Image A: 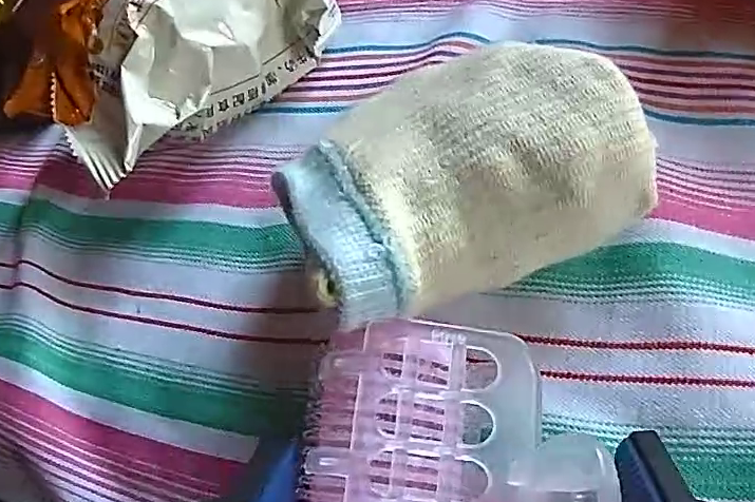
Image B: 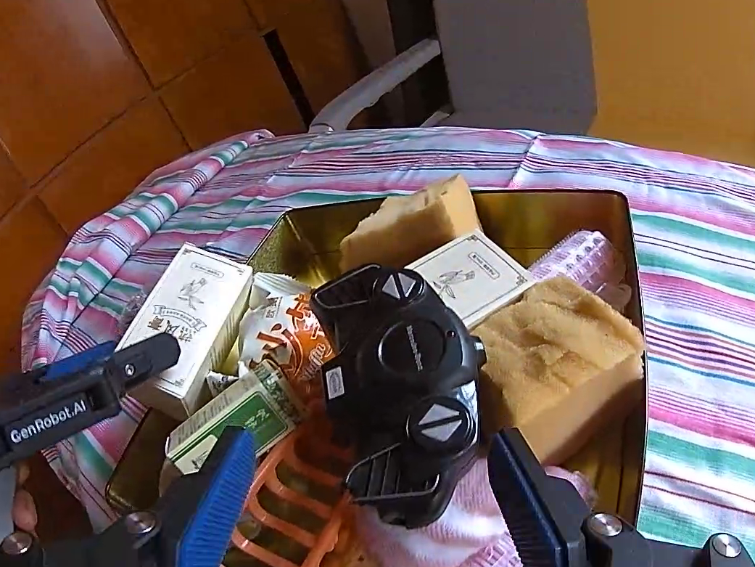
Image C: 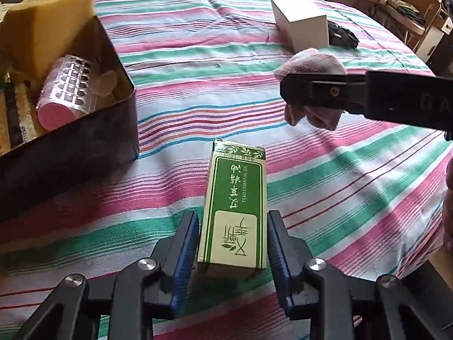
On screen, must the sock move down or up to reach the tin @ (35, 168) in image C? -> Down.
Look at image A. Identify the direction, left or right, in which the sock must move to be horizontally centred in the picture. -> Left.
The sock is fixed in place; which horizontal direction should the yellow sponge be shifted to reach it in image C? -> Right.
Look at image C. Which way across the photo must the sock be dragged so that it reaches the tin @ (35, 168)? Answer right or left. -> Left.
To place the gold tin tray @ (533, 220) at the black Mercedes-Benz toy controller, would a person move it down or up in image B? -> Down.
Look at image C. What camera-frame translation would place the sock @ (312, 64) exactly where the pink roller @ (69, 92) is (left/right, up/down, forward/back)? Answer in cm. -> Left by 15 cm; down by 1 cm; back by 1 cm.
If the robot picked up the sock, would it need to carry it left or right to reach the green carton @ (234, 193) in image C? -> Left.
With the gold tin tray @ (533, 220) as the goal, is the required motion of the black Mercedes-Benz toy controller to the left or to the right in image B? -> Right.
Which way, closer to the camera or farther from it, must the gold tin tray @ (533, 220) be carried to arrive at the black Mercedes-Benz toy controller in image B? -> Closer.
